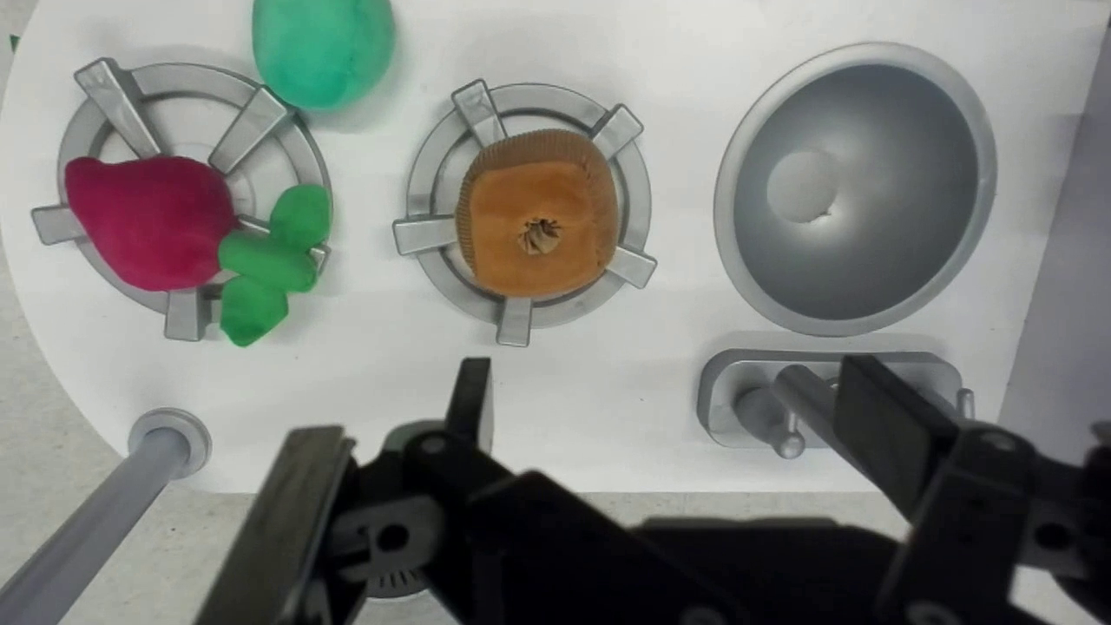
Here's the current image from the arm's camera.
In image pixel coordinates, with x growing rightward, does the sink-side burner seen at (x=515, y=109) have a smaller x value than the green ball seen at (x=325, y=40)? no
With pixel columns counted from the left edge, is the centre column minus the green ball's column positive or negative? positive
